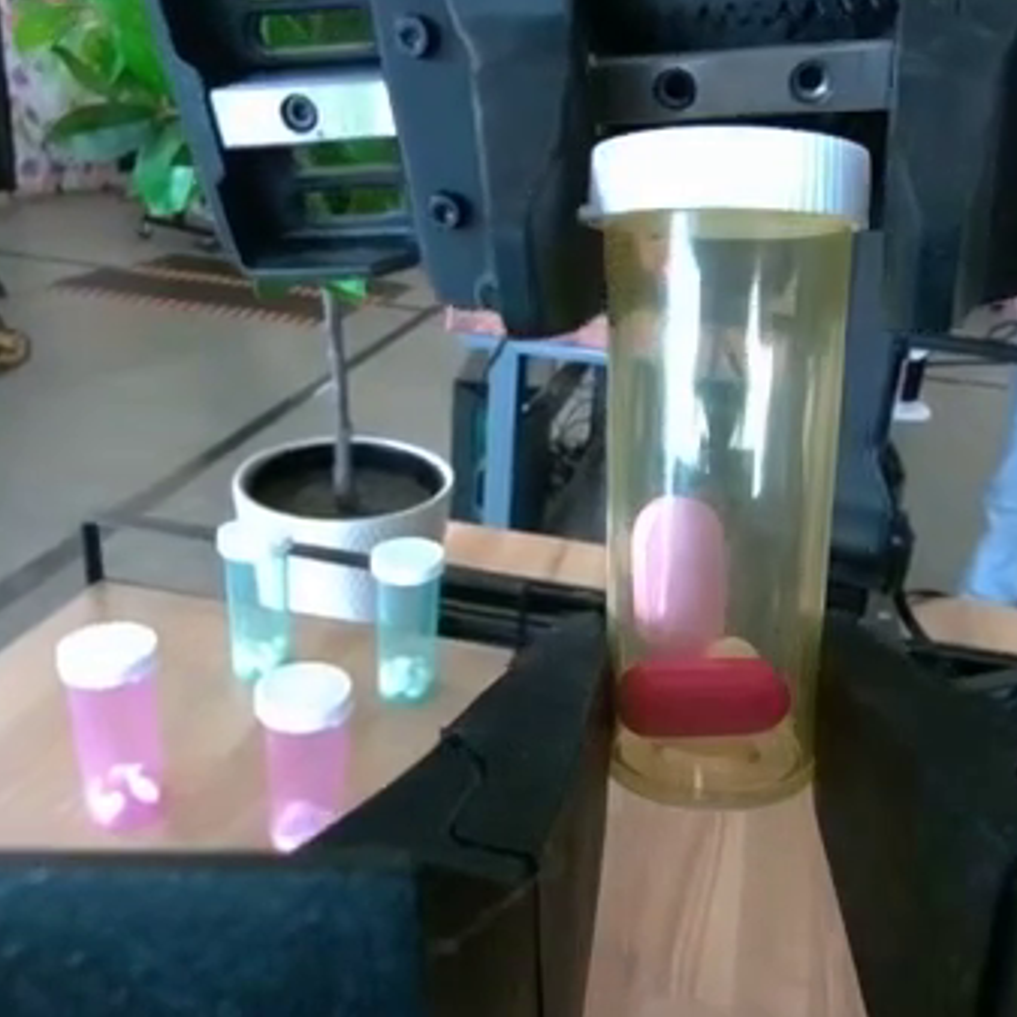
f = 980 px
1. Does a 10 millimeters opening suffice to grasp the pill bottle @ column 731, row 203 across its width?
no
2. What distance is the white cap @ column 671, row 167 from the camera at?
about 89 millimeters
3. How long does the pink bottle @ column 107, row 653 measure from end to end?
about 66 millimeters
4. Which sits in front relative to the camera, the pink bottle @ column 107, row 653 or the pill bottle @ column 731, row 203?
the pill bottle
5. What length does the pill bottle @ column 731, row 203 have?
about 64 millimeters
